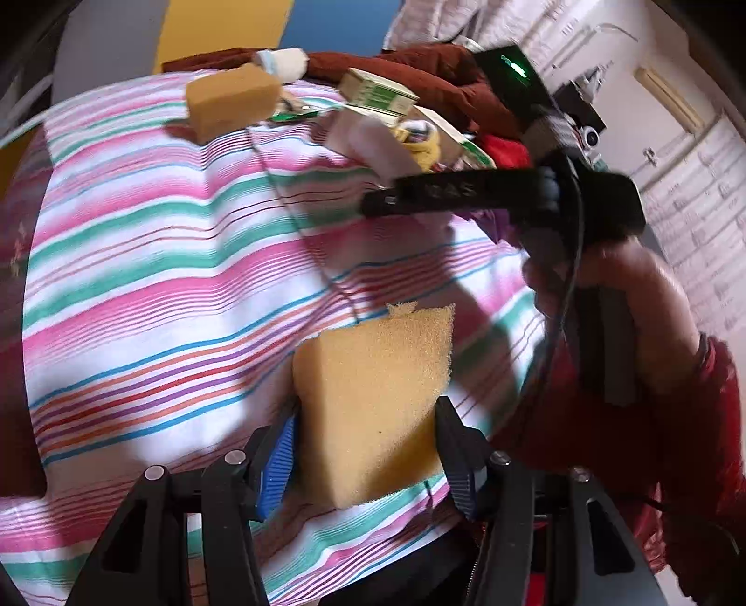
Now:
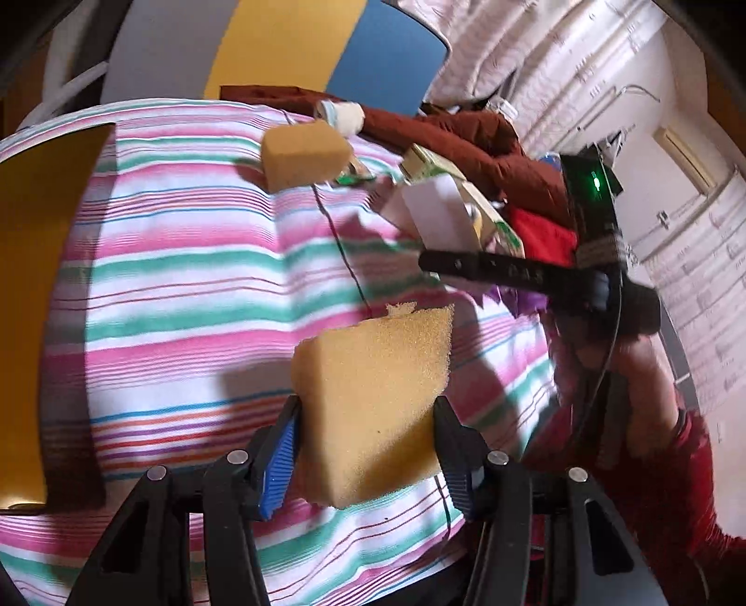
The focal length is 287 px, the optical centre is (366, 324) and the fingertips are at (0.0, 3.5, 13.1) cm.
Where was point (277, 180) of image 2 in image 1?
[204, 129]
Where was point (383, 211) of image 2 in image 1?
[327, 141]
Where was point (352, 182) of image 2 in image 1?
[290, 119]
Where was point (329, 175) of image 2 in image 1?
[262, 116]
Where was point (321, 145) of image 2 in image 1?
[244, 85]
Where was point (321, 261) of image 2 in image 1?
[250, 197]
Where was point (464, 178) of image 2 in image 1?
[419, 101]
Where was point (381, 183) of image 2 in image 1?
[325, 117]
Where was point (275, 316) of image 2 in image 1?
[195, 262]
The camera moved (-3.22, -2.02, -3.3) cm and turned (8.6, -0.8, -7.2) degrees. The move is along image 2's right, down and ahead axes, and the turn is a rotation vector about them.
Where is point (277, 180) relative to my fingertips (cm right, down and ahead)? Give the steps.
Same point in image 1: (204, 129)
Lens distortion: too large to triangulate
Depth by eye: about 22.5 cm
Right of the camera: about -8.0 cm
Down from the camera: about -13.0 cm
Offset = (right, down, depth) - fingertips = (-8.0, -13.0, 22.5) - (0.0, 3.5, 13.1) = (-8.0, -16.5, 9.4) cm
Between the fingers? no
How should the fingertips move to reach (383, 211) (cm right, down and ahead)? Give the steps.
Same point in image 1: (327, 141)
Lens distortion: too large to triangulate
Depth by eye: about 28.3 cm
Right of the camera: about 1.8 cm
Down from the camera: about -11.8 cm
Offset = (right, down, depth) - fingertips = (1.8, -11.8, 28.3) - (0.0, 3.5, 13.1) = (1.8, -15.3, 15.2) cm
Between the fingers? no
